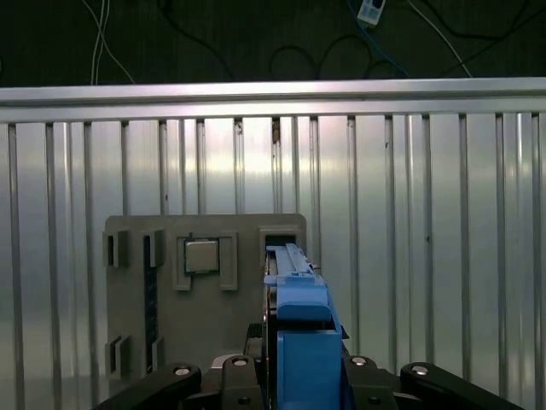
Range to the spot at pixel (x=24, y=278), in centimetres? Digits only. 35.7
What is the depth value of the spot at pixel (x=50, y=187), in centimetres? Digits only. 35.8
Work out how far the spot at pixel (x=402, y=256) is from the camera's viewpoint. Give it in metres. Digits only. 0.361
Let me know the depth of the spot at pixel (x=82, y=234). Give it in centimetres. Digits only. 35.7
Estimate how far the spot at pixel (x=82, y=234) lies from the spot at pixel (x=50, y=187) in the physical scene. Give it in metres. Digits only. 0.061
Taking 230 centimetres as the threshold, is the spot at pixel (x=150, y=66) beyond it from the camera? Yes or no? no
